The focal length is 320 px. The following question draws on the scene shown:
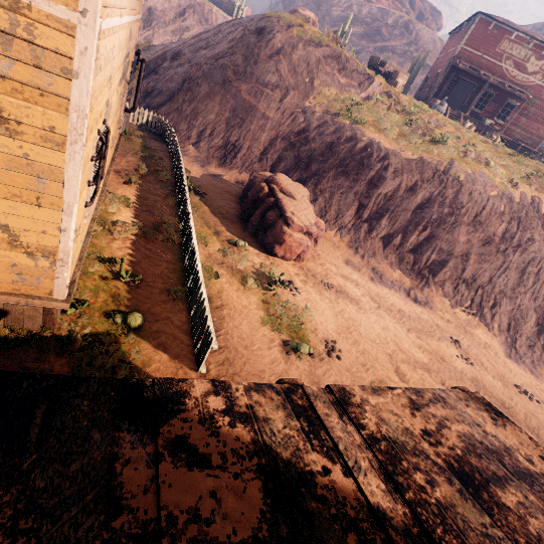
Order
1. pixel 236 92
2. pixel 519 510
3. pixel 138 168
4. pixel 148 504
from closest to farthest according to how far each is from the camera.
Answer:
pixel 148 504 < pixel 519 510 < pixel 138 168 < pixel 236 92

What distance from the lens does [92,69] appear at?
3.53 m

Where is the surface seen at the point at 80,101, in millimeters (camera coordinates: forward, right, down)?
(3651, -2253, -2014)

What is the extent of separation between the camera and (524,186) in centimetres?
1679

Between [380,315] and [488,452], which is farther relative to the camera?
[380,315]

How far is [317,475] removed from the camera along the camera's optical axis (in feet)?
5.49

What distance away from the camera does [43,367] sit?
5.23 metres

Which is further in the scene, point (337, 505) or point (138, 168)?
point (138, 168)

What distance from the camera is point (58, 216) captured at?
4.41 metres

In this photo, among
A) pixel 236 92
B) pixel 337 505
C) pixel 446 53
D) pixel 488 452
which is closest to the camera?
pixel 337 505

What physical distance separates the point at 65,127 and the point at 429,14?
81805 mm

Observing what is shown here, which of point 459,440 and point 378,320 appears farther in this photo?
point 378,320

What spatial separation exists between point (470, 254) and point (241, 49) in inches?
677

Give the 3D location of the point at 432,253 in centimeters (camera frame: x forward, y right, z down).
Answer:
(1550, 750, -86)

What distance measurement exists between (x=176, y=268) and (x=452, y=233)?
512 inches

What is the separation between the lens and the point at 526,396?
11.3 m

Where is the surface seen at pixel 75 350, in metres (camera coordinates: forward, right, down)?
(5.70, -3.58, 1.43)

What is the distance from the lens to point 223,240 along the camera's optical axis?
11132mm

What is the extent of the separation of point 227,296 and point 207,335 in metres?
2.63

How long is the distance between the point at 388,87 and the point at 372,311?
1928 centimetres

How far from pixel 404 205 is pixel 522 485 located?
1509 cm

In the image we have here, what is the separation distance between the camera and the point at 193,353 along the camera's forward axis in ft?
22.4

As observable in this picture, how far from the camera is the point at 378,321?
11293 millimetres
